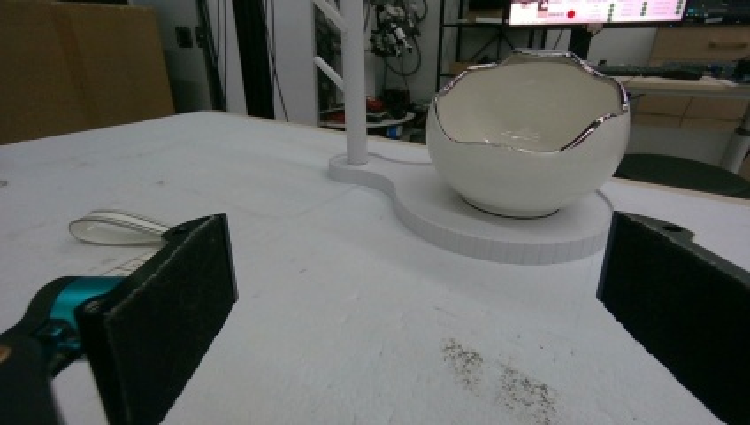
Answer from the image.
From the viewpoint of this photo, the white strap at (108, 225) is 27.8 centimeters away.
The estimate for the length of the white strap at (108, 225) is 6.9 centimeters.
